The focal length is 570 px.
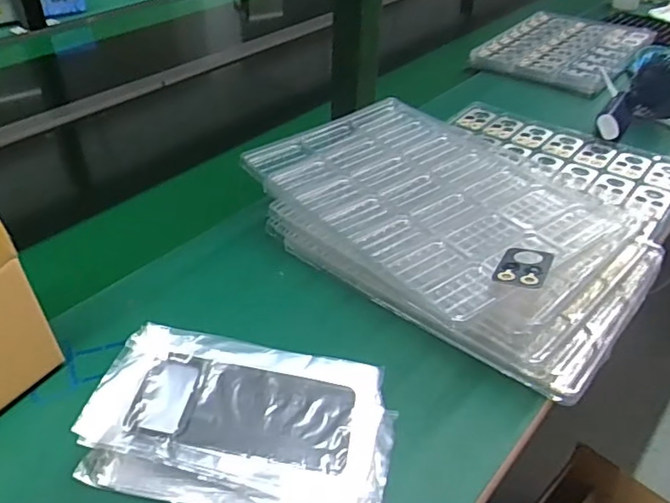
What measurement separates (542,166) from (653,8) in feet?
2.36

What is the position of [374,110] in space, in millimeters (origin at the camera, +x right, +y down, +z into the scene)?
(47, -170, 693)

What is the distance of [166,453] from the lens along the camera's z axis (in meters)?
0.38

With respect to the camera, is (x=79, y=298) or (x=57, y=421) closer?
(x=57, y=421)

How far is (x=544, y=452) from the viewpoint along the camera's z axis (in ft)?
3.05

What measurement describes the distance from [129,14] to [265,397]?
1.21 meters

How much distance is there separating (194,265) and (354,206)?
0.18m

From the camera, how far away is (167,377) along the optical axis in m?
0.42

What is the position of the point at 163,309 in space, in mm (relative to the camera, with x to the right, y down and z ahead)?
(-166, 56, 538)

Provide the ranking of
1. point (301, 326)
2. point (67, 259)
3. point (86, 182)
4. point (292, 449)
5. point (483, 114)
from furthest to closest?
point (86, 182) > point (483, 114) > point (67, 259) > point (301, 326) > point (292, 449)

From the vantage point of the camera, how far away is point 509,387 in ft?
1.56

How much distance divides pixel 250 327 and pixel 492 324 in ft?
0.70

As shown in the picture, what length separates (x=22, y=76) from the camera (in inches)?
48.70

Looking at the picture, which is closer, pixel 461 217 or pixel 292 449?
pixel 292 449

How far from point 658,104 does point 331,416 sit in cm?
66.2

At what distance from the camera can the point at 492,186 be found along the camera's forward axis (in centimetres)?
58.5

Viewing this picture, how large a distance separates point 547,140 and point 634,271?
0.31 meters

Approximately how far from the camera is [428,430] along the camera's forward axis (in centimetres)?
44.5

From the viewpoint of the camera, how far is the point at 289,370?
0.44m

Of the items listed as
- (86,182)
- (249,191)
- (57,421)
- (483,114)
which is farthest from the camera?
(86,182)

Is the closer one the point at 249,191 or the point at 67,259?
the point at 67,259

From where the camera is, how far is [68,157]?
1382 mm

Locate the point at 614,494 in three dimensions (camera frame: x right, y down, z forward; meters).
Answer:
(0.484, 0.423, 1.021)
